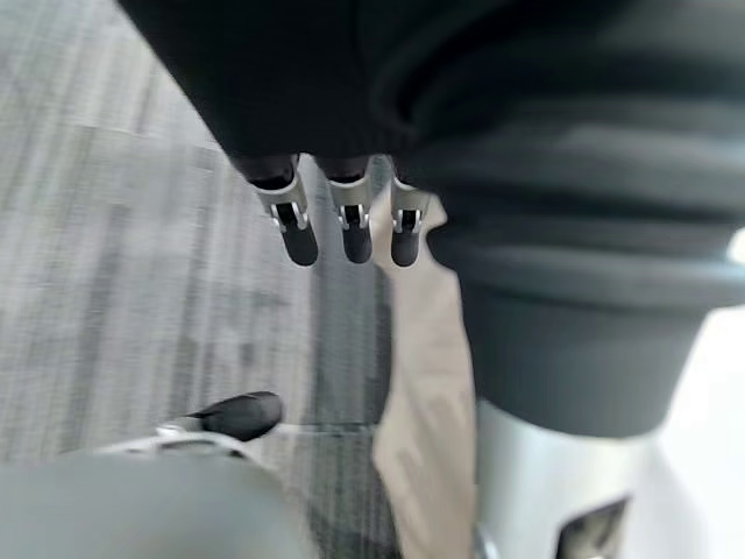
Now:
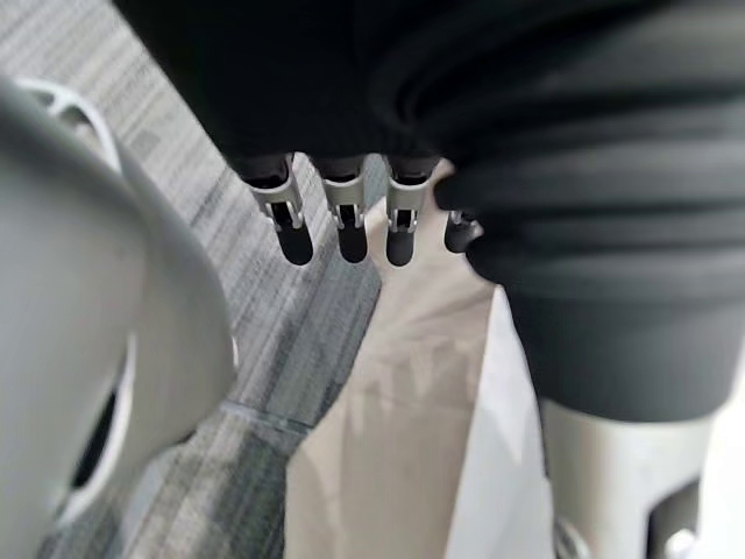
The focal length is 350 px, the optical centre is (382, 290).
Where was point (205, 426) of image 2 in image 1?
[274, 454]
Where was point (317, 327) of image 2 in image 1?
[338, 336]
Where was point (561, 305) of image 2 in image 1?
on the gripper
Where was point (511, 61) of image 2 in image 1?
on the gripper
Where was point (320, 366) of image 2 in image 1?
[353, 369]
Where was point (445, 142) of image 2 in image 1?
on the gripper
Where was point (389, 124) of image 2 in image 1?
on the gripper
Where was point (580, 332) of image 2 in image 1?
on the gripper
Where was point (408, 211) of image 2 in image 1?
on the gripper
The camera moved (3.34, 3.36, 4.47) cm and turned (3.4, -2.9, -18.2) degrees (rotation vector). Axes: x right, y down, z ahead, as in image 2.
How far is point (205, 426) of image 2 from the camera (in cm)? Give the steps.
Same point in image 1: (274, 454)
Lens distortion: small
With the camera's turn undone = (274, 454) rotated by (-3.4, 2.9, 18.2) degrees = (241, 436)
Shift in x = 241 − 205 = 36 px
Pixels from centre = 241 − 382 = -141 px
Depth = (focal length × move right − pixels from centre × move ahead) / shift = (350 × 3.34 − (-141) × 4.47) / 36 = (1169 − (-630.27)) / 36 = 1799.27 / 36 = 50.0 cm
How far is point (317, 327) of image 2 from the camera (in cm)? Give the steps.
Same point in image 1: (338, 336)
Lens distortion: small
With the camera's turn undone = (338, 336) rotated by (-3.4, 2.9, 18.2) degrees = (340, 343)
Shift in x = 340 − 317 = 23 px
Pixels from centre = 340 − 382 = -42 px
Depth = (focal length × move right − pixels from centre × move ahead) / shift = (350 × 3.34 − (-42) × 4.47) / 23 = (1169 − (-187.74)) / 23 = 1356.74 / 23 = 59.0 cm
